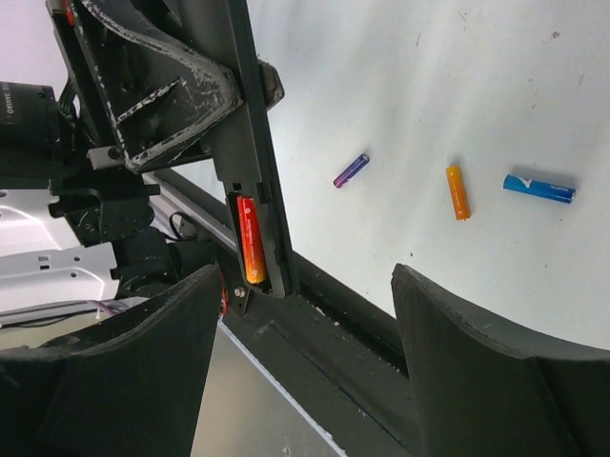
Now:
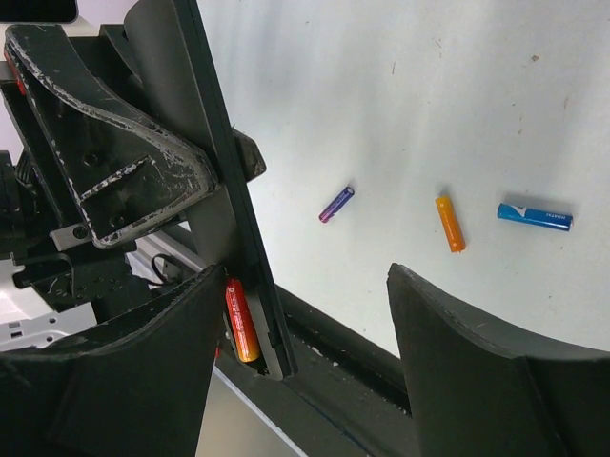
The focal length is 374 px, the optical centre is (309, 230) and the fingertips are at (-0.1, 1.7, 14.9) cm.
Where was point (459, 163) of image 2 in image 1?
[472, 134]
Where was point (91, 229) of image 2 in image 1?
[124, 150]
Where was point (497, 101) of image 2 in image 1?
[514, 76]
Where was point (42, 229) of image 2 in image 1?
[78, 162]
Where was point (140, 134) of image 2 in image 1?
[174, 56]
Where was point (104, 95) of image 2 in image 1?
[144, 25]
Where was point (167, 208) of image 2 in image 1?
[193, 125]
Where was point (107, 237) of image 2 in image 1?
[138, 156]
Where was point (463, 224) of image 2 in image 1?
[470, 193]
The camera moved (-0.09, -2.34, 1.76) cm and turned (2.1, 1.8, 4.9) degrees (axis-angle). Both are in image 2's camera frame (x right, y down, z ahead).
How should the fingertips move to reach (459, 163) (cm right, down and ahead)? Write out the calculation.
Same point in image 1: (472, 134)
Lens distortion: small
Corrected for the turn = (472, 134) rotated by (-2.1, -1.8, -4.9) degrees = (449, 137)
Parallax in y = 137 − 163 = -26 px
Pixels from centre = 137 − 230 = -93 px
Depth = (focal length × move down − pixels from centre × move ahead) ÷ parallax = (374 × (-2.34) − (-93) × 1.76) ÷ (-26) = (-875.16 − (-163.68)) ÷ (-26) = -711.48 ÷ (-26) = 27.4 cm
Right of the camera ≈ 11.1 cm
Down from the camera ≈ -5.0 cm
Offset = (right, down, depth) − fingertips = (11.1, -5.0, 27.4) − (-0.1, 1.7, 14.9) = (11.2, -6.7, 12.5) cm
Between the fingers? no
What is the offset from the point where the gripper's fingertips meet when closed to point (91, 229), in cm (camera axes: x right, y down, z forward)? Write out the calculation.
Same point in image 1: (124, 150)
Lens distortion: small
Corrected for the turn = (124, 150) rotated by (-2.1, -1.8, -4.9) degrees = (105, 180)
Parallax in y = 180 − 229 = -49 px
Pixels from centre = 180 − 230 = -50 px
Depth = (focal length × move down − pixels from centre × move ahead) ÷ parallax = (374 × (-2.34) − (-50) × 1.76) ÷ (-49) = (-875.16 − (-88)) ÷ (-49) = -787.16 ÷ (-49) = 16.1 cm
Right of the camera = (x − centre x) × depth ÷ focal length = (91 − 309) × 16.1 ÷ 374 = -9.4 cm
Down from the camera = (y − centre y) × depth ÷ focal length = (229 − 230) × 16.1 ÷ 374 = 0.0 cm
Offset = (right, down, depth) − fingertips = (-9.4, 0.0, 16.1) − (-0.1, 1.7, 14.9) = (-9.3, -1.7, 1.2) cm
Between the fingers? no
